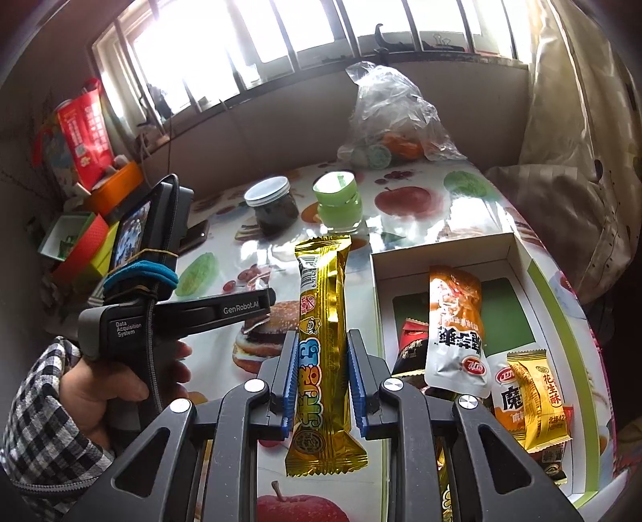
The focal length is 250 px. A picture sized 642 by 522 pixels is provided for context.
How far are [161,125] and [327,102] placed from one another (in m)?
0.48

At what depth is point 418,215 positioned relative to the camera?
11.59 inches

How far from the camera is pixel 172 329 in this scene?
119 millimetres

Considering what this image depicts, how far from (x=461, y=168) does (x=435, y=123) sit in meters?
0.09

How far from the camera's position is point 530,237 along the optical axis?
210mm

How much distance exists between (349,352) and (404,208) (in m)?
0.27

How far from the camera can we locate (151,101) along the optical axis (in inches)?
17.59

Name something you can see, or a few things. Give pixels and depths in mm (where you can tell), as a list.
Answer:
- yellow peanut candy [540, 402]
- long gold snack bar [323, 341]: 107 mm

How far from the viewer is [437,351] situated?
0.14 meters

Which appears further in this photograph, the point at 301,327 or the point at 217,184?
the point at 217,184

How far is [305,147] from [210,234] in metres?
0.30

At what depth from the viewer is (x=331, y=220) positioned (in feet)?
0.98

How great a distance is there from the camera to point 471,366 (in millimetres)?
129

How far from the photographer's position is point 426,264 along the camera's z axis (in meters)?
0.21

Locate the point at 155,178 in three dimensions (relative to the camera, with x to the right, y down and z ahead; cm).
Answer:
(-49.6, -28.4, 58.0)

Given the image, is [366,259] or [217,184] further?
[217,184]

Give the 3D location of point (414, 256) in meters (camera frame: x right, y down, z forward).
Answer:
(0.085, -0.015, 0.210)

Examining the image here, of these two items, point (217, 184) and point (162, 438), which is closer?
point (162, 438)
